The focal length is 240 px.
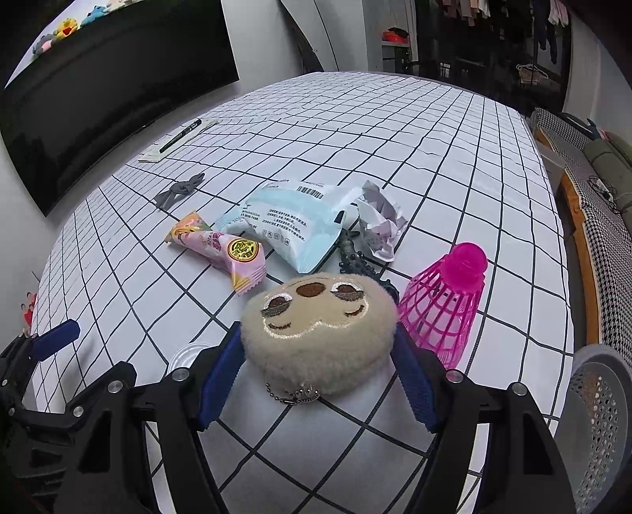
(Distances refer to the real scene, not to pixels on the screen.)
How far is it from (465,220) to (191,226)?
240 millimetres

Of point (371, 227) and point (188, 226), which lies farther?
point (188, 226)

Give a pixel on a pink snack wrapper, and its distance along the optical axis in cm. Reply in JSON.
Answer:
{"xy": [221, 247], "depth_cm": 14.5}

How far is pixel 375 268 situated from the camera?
0.535ft

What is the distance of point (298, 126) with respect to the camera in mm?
339

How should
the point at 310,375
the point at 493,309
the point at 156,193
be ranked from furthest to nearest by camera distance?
the point at 156,193 > the point at 493,309 > the point at 310,375

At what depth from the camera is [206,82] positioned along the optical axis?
1037mm

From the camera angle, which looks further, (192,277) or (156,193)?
(156,193)

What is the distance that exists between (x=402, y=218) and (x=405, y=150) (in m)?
0.17

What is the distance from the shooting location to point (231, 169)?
278 mm

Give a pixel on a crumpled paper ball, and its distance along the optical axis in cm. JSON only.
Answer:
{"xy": [379, 221], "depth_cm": 14.7}

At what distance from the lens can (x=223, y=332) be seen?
0.15m

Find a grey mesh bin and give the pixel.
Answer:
(600, 419)

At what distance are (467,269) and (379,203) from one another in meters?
0.08

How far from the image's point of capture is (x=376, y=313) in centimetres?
10.2

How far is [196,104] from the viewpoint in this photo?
1129mm

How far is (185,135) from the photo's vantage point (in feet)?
1.43

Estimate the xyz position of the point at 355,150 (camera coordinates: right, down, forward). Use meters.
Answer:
(0.047, -0.145, 0.267)

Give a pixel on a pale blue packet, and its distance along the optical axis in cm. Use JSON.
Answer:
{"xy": [288, 225], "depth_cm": 15.0}

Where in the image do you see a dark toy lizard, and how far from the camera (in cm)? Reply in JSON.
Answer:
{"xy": [356, 261], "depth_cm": 15.3}

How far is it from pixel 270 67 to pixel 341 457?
217.9cm

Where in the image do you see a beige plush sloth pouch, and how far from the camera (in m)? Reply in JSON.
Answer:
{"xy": [320, 328], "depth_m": 0.097}

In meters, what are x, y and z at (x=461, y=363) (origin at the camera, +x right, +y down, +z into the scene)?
(0.084, 0.054, 0.116)
